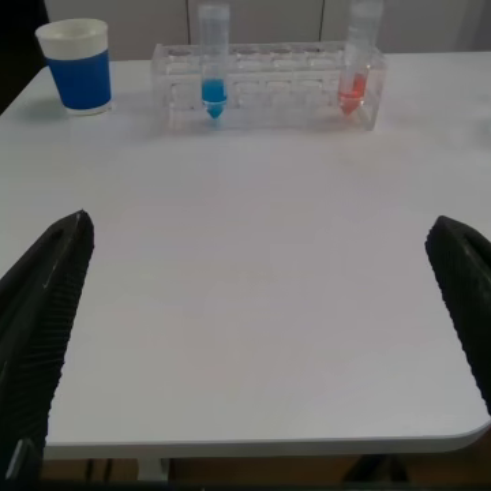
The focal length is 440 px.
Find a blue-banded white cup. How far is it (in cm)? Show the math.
Position in the image: (72, 38)
Endpoints: (50, 68), (108, 65)
Apparent span = √((108 − 50)² + (68 − 65)²) = 58 px
Physical span ≈ 6.4 cm
Distance = focal length × physical span / apparent span = 440 × 6.4 / 58 = 48.6 cm
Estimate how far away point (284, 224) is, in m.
0.361
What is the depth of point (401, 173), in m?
0.414
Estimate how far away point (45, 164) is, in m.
0.444
